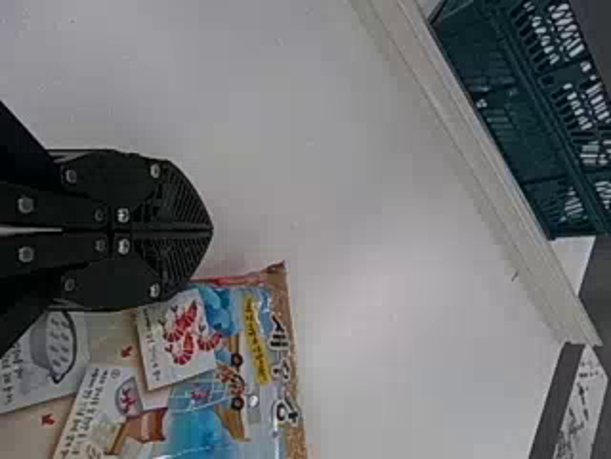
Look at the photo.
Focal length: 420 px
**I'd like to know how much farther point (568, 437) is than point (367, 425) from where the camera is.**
173.8 centimetres.

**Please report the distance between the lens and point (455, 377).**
36.6 centimetres.

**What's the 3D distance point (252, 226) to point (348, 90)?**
13.7 centimetres.

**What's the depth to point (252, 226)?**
26.4 centimetres.

